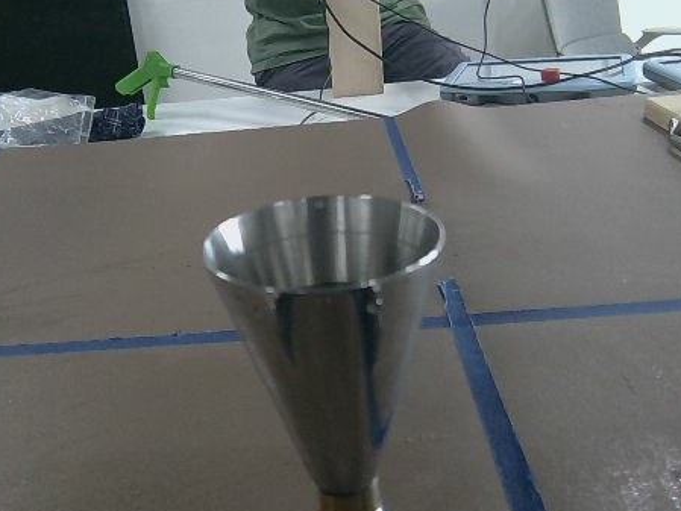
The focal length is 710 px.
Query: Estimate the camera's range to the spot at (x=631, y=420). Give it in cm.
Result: approximately 26.1 centimetres
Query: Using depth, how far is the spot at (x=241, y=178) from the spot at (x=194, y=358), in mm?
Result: approximately 262 millimetres
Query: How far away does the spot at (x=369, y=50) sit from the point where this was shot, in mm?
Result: approximately 1187 millimetres
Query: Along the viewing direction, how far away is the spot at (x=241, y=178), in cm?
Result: approximately 55.7 centimetres
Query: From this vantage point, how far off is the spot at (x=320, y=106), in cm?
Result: approximately 102.6 centimetres
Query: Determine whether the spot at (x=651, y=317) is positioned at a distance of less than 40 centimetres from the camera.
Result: yes
